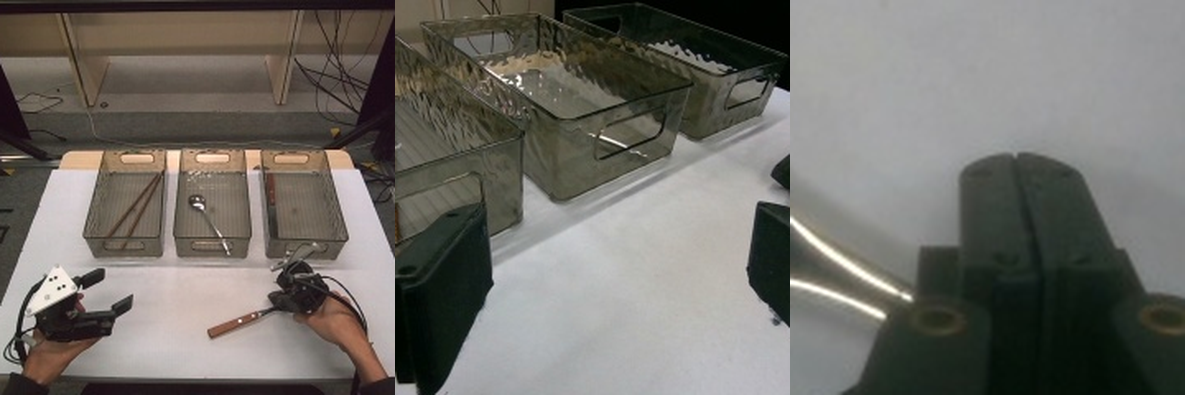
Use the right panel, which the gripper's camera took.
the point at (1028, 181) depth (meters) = 0.091
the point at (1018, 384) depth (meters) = 0.077
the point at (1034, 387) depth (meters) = 0.077
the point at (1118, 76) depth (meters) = 0.119
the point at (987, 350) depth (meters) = 0.066
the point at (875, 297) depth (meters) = 0.112
